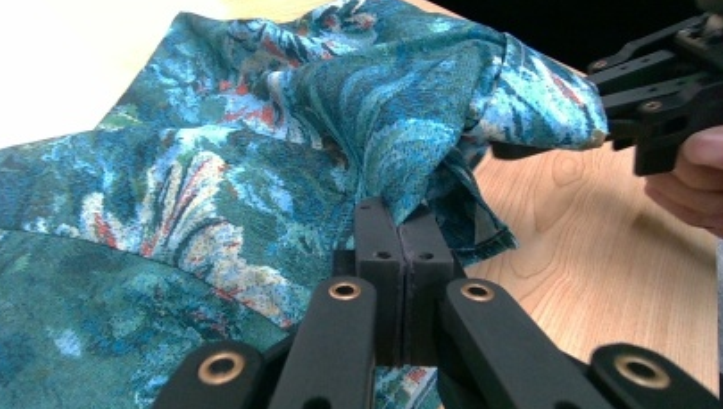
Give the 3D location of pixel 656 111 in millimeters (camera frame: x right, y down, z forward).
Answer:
(124, -39, 164)

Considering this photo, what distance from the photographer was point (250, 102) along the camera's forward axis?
214 millimetres

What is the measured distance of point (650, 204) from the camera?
27.7 cm

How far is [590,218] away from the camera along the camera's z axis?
25.3cm

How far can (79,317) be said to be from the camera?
0.127 metres

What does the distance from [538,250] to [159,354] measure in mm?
194

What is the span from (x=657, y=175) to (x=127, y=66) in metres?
0.336

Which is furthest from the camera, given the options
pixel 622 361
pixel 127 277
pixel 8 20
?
pixel 8 20

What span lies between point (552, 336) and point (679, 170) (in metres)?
0.108

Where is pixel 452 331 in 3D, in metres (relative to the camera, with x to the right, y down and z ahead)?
(0.016, 0.022, 0.067)

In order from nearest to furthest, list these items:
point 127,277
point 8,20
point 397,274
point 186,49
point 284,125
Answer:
point 397,274 → point 127,277 → point 284,125 → point 186,49 → point 8,20

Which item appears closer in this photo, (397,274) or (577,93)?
(397,274)

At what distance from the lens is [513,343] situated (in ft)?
0.190

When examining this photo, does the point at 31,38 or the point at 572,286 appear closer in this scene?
the point at 572,286

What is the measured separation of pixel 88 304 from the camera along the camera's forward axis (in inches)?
5.17

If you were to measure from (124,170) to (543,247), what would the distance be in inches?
8.83

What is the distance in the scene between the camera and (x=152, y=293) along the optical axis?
5.49 inches

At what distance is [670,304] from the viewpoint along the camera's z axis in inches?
8.42

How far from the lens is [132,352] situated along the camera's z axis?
0.405 ft

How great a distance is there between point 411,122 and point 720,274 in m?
0.252

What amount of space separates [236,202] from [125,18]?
0.792 ft

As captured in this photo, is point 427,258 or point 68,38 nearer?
point 427,258

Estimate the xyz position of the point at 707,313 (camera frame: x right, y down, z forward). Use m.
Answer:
(0.190, 0.060, 0.215)
